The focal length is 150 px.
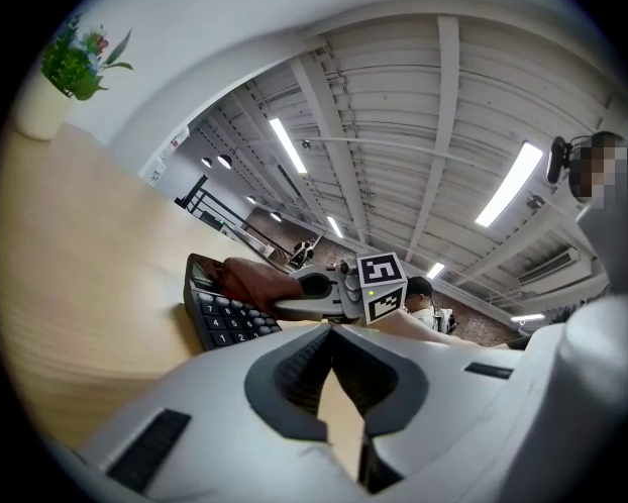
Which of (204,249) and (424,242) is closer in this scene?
(204,249)

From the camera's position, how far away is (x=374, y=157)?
7.364 feet

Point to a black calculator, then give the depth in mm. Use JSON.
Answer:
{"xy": [225, 315], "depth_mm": 142}

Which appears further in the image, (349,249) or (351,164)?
(349,249)

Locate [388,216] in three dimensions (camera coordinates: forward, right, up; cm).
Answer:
(351.9, 186.7, 88.6)

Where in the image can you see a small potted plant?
(60,76)

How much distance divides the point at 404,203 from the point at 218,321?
3.449m

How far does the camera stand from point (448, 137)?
99.4 cm

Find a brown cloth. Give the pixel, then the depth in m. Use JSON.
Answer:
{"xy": [256, 282], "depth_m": 0.195}

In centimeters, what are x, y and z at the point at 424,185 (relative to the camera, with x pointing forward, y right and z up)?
(204.9, 183.9, 112.0)

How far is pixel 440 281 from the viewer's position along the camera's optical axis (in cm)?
375.0

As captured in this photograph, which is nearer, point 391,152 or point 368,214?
point 391,152

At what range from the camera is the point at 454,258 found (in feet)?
9.864

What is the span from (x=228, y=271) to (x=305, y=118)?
3.213 metres

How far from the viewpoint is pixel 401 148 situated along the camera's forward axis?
1.782m

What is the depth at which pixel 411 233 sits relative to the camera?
3481mm

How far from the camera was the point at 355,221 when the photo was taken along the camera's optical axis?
13.326ft

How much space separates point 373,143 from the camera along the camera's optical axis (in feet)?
6.597

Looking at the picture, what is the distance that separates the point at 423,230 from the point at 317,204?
3.380 metres

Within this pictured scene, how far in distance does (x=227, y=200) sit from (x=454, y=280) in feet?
27.108
